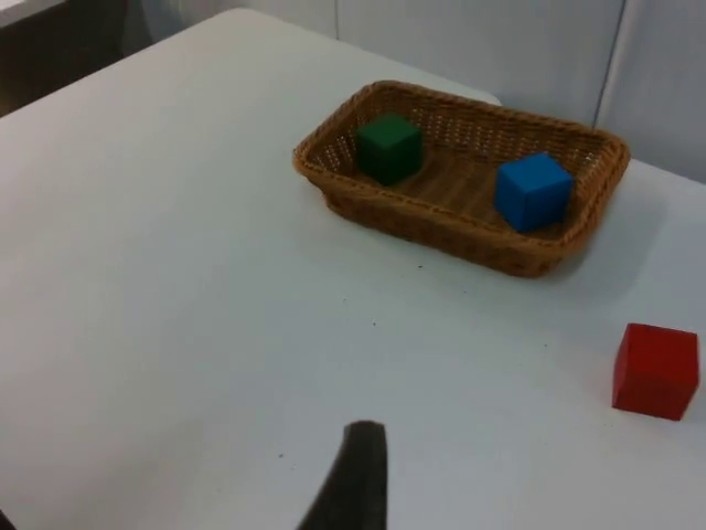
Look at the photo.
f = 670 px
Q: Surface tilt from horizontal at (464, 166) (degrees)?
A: 1
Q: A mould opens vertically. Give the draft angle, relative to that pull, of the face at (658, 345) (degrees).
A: 90
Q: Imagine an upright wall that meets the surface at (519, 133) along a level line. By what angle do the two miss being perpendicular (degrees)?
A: 72
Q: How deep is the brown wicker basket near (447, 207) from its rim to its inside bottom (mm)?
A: 55
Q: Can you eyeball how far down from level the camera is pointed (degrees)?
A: 44
